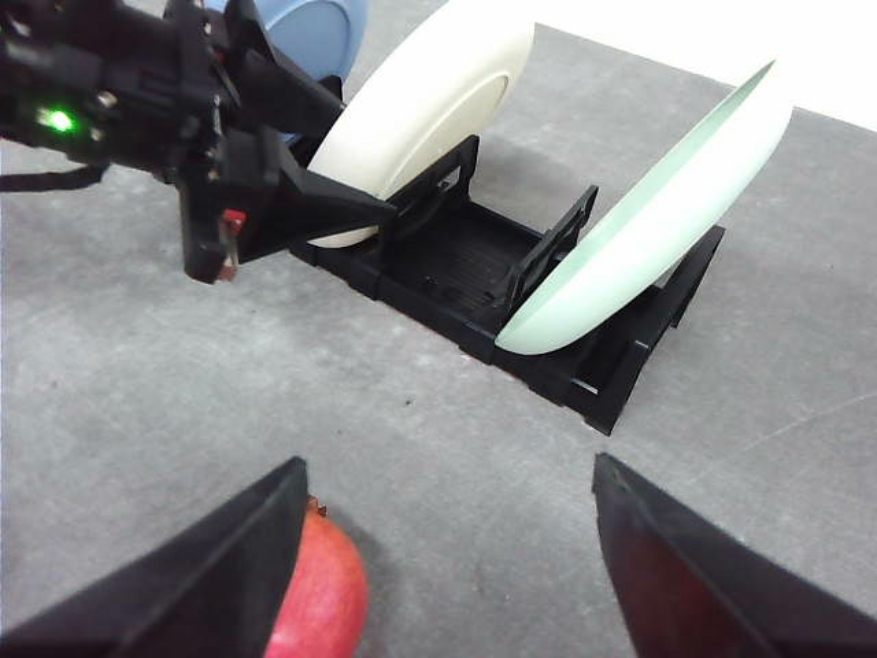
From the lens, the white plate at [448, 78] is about 30.6 centimetres away.
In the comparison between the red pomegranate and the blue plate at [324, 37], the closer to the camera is the red pomegranate.
